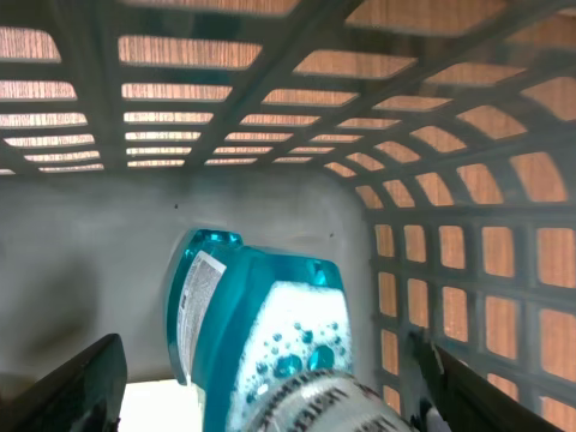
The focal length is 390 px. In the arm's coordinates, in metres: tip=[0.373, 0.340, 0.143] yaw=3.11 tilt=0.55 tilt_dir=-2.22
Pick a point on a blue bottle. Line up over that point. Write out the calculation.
Blue bottle: pixel (277, 299)
Spot straight below the gripper: (261, 354)
Gap right in the picture ≈ 0.005 m
Gap up in the picture ≈ 0.013 m
Picture right, in the arm's axes = (cos(yaw), sin(yaw)) = (cos(3.11), sin(3.11)) = (-1.000, 0.032)
Picture up, in the arm's axes = (-sin(yaw), cos(yaw)) = (-0.032, -1.000)
Move = gap right * picture right + gap up * picture up = 0.005 * (-1.000, 0.032) + 0.013 * (-0.032, -1.000) = (-0.005, -0.013) m
New position = tip + move = (0.373, 0.340) + (-0.005, -0.013) = (0.368, 0.327) m
Distance to move = sqrt((-0.005)^2 + (-0.013)^2) = 0.014 m
Already lined up (within 0.02 m)? 0.014 < 0.02, so yes
